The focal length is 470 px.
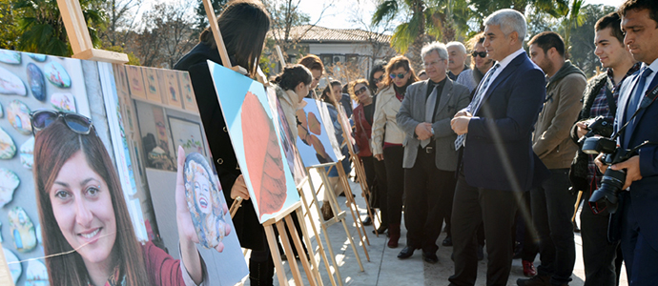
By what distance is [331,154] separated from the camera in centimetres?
392

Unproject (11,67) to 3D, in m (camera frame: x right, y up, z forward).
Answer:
(-0.66, 0.16, 0.97)

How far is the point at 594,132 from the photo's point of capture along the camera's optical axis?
2027mm

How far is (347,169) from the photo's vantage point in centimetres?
625

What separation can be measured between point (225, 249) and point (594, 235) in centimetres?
181

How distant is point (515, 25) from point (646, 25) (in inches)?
36.6

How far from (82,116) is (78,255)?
33 centimetres

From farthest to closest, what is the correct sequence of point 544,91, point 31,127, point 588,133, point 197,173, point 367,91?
point 367,91 > point 544,91 > point 588,133 > point 197,173 > point 31,127

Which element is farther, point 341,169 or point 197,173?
point 341,169

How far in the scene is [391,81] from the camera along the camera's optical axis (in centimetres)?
452

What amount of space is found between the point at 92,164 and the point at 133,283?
32 cm

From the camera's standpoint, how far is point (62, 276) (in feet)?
3.24

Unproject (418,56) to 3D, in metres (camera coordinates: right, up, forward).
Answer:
(5.10, 4.93, 26.75)

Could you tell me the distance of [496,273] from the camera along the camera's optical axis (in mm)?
2777

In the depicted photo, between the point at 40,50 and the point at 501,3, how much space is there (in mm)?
13734

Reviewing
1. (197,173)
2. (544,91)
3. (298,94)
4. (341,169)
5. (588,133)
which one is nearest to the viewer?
(197,173)

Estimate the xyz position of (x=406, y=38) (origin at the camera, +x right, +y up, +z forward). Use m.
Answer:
(3.31, 4.45, 19.94)

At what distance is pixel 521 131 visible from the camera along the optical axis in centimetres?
255

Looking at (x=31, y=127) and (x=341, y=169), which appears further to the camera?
(x=341, y=169)

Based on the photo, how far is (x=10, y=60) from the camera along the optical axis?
96cm

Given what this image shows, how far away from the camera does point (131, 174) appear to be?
125cm

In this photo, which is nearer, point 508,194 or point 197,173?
point 197,173

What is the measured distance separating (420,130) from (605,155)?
182 cm
